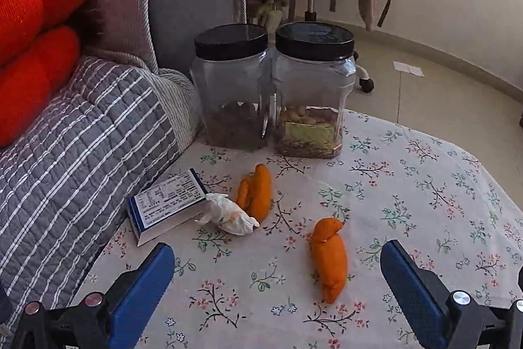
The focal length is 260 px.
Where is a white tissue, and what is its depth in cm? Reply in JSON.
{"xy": [223, 213], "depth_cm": 25.7}
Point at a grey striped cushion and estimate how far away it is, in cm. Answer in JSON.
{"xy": [103, 140], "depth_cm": 23.0}
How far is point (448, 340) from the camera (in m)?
0.049
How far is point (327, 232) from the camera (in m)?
0.250
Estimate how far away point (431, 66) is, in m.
1.252
